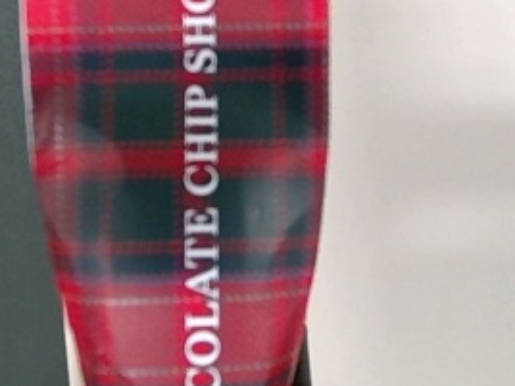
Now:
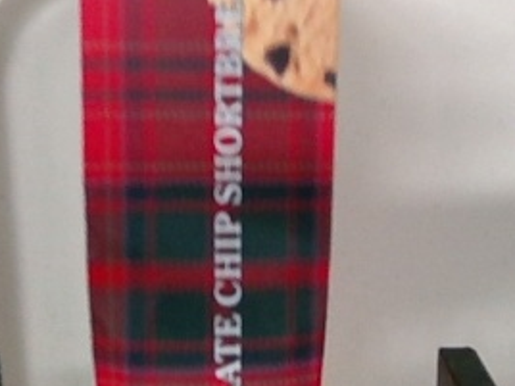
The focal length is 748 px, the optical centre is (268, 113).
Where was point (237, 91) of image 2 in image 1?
moved
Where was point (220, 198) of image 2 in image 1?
moved
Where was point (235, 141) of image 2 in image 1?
moved
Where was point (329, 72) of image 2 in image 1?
moved
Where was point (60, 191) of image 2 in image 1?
hidden
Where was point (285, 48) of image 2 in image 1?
moved
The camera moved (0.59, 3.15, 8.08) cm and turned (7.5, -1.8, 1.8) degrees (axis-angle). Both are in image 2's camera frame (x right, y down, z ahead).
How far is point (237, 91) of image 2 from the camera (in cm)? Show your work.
In image 1: it moved, so can't triangulate
Depth by eye ≈ 10.8 cm
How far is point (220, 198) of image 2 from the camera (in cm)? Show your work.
In image 1: it moved, so can't triangulate
Depth by eye ≈ 11.0 cm
